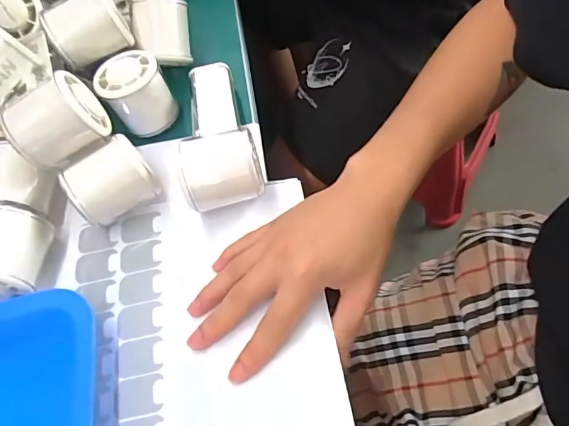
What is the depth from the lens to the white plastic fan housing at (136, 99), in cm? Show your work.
Opposite edges: (115, 55), (155, 135)
True size parallel to the image plane ≈ 8.1 cm
Size in the image = sqrt((155 - 115)^2 + (135 - 55)^2) = 89 px
Focal length ≈ 450 px
Distance = focal length * true size / size in the image = 450 * 8.1 / 89 = 41.0 cm
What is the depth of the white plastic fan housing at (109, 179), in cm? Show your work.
Opposite edges: (70, 201), (144, 158)
True size parallel to the image plane ≈ 7.0 cm
Size in the image = sqrt((144 - 70)^2 + (201 - 158)^2) = 86 px
Distance = focal length * true size / size in the image = 450 * 7.0 / 86 = 36.6 cm
